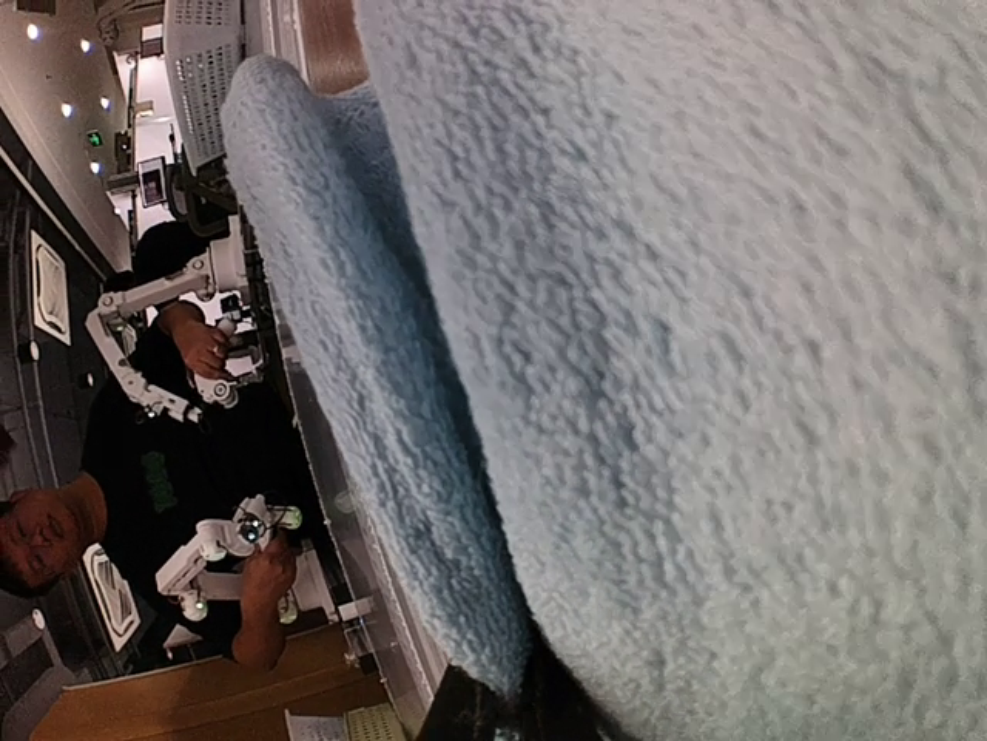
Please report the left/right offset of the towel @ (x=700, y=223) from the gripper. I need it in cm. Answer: 1.8 cm right, more or less.
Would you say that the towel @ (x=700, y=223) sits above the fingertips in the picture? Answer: Yes.
